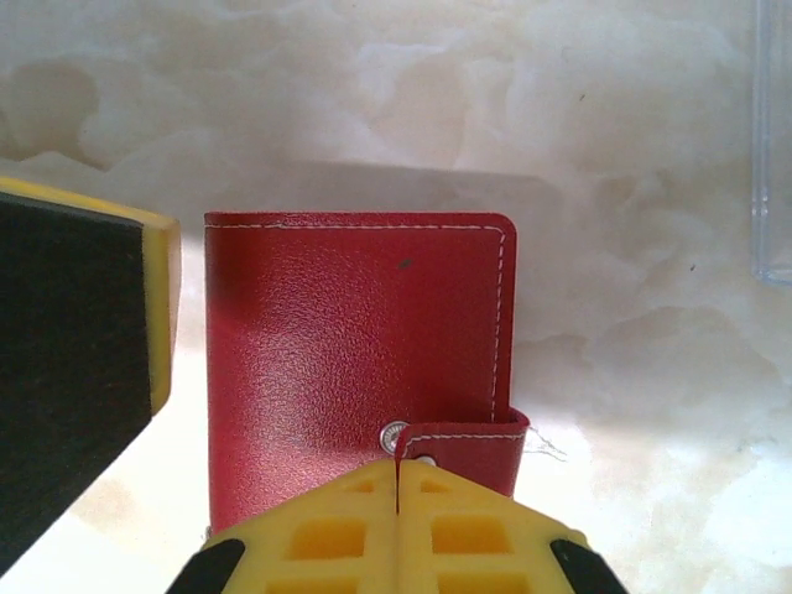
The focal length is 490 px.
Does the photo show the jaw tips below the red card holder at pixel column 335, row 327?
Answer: Yes
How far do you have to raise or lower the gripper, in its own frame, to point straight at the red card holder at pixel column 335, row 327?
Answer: Up 2.5cm
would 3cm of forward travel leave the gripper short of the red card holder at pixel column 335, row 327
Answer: No
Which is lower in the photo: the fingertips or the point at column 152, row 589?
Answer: The point at column 152, row 589
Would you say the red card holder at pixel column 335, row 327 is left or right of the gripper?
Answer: left
